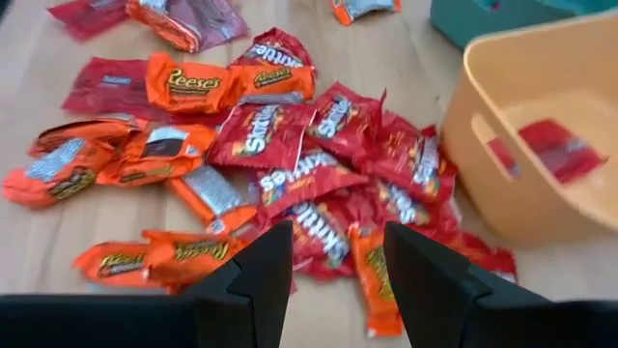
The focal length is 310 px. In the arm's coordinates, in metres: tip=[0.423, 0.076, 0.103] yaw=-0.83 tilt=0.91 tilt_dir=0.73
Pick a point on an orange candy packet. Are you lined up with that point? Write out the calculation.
Orange candy packet: at (63, 172)
Going straight down, the gripper lands at: (325, 293)
Error right in the picture ≈ -0.181 m
Error up in the picture ≈ 0.073 m
Picture right, in the arm's axes = (cos(yaw), sin(yaw)) = (cos(-0.83), sin(-0.83)) = (0.675, -0.738)
Picture up, in the arm's axes = (-sin(yaw), cos(yaw)) = (0.738, 0.675)
Move = error right · picture right + error up · picture up = -0.181 · (0.675, -0.738) + 0.073 · (0.738, 0.675) = (-0.068, 0.183) m
Target = tip + move = (0.423, 0.076) + (-0.068, 0.183) = (0.355, 0.259) m
Distance to move = √((-0.068)² + 0.183²) = 0.195 m
Lined up (within 0.02 m)? 0.195 ≥ 0.02, so no
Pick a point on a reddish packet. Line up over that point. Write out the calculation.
Reddish packet: at (258, 143)
Going straight down, the gripper lands at: (325, 293)
Error right in the picture ≈ -0.048 m
Error up in the picture ≈ 0.097 m
Picture right, in the arm's axes = (cos(yaw), sin(yaw)) = (cos(-0.83), sin(-0.83)) = (0.675, -0.738)
Picture up, in the arm's axes = (-sin(yaw), cos(yaw)) = (0.738, 0.675)
Move = error right · picture right + error up · picture up = -0.048 · (0.675, -0.738) + 0.097 · (0.738, 0.675) = (0.039, 0.101) m
Target = tip + move = (0.423, 0.076) + (0.039, 0.101) = (0.462, 0.177) m
Distance to move = √(0.039² + 0.101²) = 0.108 m
Lined up to begin with (within 0.02 m)? 0.108 ≥ 0.02, so no
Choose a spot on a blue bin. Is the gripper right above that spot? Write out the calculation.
Blue bin: at (466, 18)
Going straight down, the gripper lands at: (325, 293)
Error right in the picture ≈ 0.139 m
Error up in the picture ≈ 0.243 m
Picture right, in the arm's axes = (cos(yaw), sin(yaw)) = (cos(-0.83), sin(-0.83)) = (0.675, -0.738)
Picture up, in the arm's axes = (-sin(yaw), cos(yaw)) = (0.738, 0.675)
Move = error right · picture right + error up · picture up = 0.139 · (0.675, -0.738) + 0.243 · (0.738, 0.675) = (0.273, 0.061) m
Target = tip + move = (0.423, 0.076) + (0.273, 0.061) = (0.696, 0.137) m
Distance to move = √(0.273² + 0.061²) = 0.280 m
Lined up (within 0.02 m)? 0.280 ≥ 0.02, so no
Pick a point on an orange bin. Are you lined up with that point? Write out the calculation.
Orange bin: at (539, 72)
Going straight down, the gripper lands at: (325, 293)
Error right in the picture ≈ 0.181 m
Error up in the picture ≈ 0.169 m
Picture right, in the arm's axes = (cos(yaw), sin(yaw)) = (cos(-0.83), sin(-0.83)) = (0.675, -0.738)
Picture up, in the arm's axes = (-sin(yaw), cos(yaw)) = (0.738, 0.675)
Move = error right · picture right + error up · picture up = 0.181 · (0.675, -0.738) + 0.169 · (0.738, 0.675) = (0.247, -0.020) m
Target = tip + move = (0.423, 0.076) + (0.247, -0.020) = (0.670, 0.056) m
Distance to move = √(0.247² + (-0.020)²) = 0.248 m
Lined up (within 0.02 m)? 0.248 ≥ 0.02, so no
